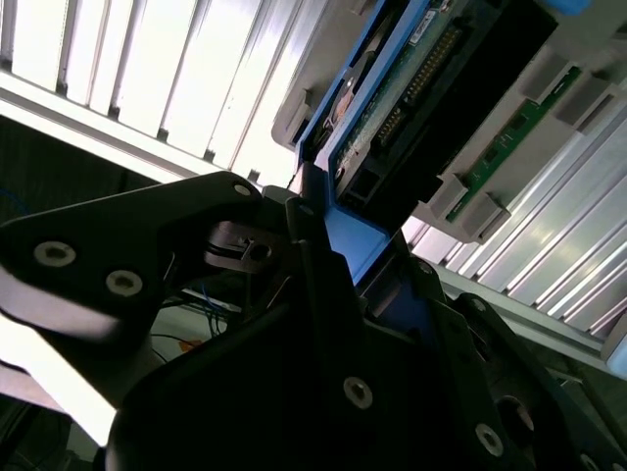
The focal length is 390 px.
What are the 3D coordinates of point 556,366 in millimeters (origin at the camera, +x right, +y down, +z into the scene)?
(962, 523, 1509)

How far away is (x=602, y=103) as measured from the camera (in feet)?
0.88

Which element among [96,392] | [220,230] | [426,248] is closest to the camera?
[96,392]

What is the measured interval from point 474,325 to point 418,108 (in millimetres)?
63

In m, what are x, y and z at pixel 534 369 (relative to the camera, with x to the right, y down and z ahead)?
(0.056, 0.034, 0.097)

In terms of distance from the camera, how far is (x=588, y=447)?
0.08m

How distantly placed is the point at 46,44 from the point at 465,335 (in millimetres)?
337

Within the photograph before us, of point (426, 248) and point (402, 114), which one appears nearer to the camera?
point (402, 114)

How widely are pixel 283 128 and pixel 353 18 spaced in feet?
0.29

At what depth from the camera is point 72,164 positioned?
4.015ft

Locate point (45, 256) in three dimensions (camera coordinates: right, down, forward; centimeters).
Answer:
(-4.6, 0.4, 6.6)

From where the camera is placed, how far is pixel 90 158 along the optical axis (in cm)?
121.0

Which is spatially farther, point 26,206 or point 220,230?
point 26,206

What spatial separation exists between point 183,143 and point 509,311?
0.36 m

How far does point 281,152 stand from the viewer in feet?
1.05

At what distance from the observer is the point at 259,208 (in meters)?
0.11

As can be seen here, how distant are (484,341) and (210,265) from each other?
7.8cm

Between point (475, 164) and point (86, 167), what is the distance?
1.26m

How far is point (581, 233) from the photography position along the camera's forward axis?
354 millimetres

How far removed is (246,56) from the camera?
28.1 cm

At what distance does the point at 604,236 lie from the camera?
0.36 meters

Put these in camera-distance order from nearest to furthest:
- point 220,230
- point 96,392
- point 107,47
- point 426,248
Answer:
point 96,392 < point 220,230 < point 107,47 < point 426,248

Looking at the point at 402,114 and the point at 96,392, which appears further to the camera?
the point at 402,114
